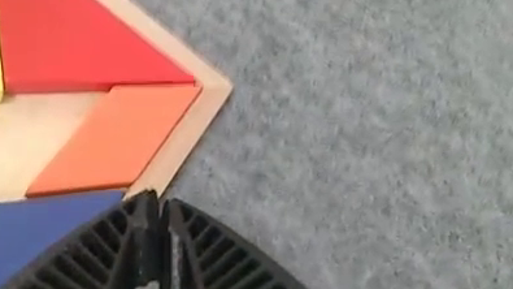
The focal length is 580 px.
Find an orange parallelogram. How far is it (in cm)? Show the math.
Pixel: (120, 138)
Opposite edges: (85, 119), (145, 167)
Size in pixels = √((145 − 85)² + (167 − 119)²) = 77 px
True size ≈ 2.6 cm
Distance from the camera = focal length × true size ÷ size in pixels = 580 × 2.6 ÷ 77 = 19.6 cm
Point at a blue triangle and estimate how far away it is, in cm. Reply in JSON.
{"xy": [0, 232], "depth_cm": 17.0}
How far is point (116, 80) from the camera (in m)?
0.20
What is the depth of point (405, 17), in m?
0.30
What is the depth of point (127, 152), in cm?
19.7
